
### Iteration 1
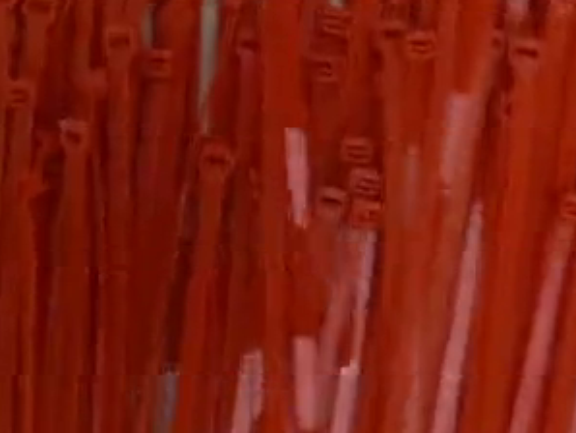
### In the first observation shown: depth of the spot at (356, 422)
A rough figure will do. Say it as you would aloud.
Two hundred twenty millimetres.

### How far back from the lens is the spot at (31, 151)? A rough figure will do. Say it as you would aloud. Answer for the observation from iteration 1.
Two hundred seven millimetres.


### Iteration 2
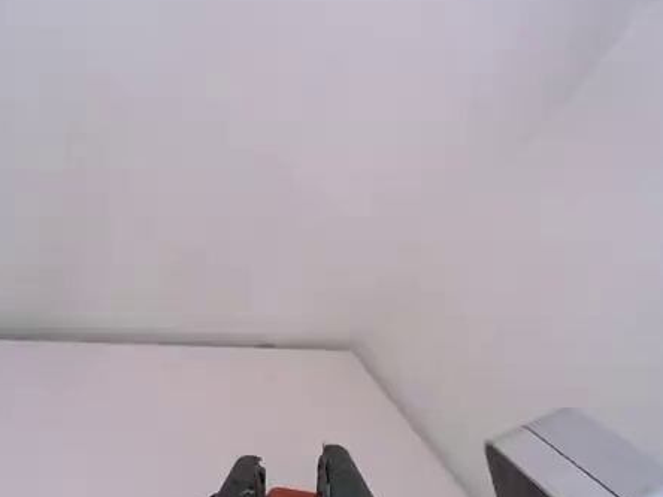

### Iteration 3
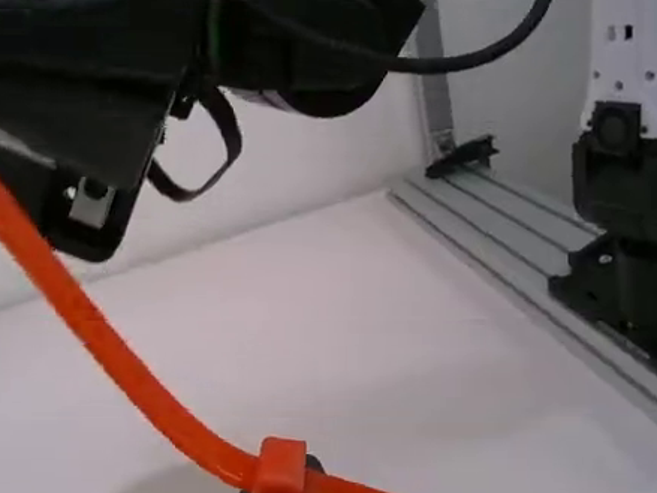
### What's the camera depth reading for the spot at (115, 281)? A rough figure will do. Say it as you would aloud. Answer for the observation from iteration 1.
Two hundred twelve millimetres.

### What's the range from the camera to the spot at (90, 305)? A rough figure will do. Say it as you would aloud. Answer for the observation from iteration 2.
Six hundred fourteen millimetres.

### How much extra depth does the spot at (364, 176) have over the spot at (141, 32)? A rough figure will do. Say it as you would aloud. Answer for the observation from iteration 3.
Eight hundred twenty millimetres.

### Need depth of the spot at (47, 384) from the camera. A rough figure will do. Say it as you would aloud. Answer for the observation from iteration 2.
Five hundred forty millimetres.

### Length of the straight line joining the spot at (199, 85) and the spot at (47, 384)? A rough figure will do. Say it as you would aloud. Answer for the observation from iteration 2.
Three hundred twenty millimetres.

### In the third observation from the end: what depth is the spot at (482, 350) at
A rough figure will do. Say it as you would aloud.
Two hundred twenty-three millimetres.

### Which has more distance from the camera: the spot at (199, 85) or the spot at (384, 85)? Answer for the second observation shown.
The spot at (384, 85).

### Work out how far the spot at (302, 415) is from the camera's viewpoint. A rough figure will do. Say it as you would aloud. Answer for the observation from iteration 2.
Seven hundred ninety-nine millimetres.

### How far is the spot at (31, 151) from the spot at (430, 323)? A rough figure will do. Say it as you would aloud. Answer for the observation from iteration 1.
One hundred twenty-three millimetres.

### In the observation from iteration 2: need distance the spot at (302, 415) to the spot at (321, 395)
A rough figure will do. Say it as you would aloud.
Eighty-nine millimetres.

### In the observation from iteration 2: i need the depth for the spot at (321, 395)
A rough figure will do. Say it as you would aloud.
Eight hundred eighty-four millimetres.

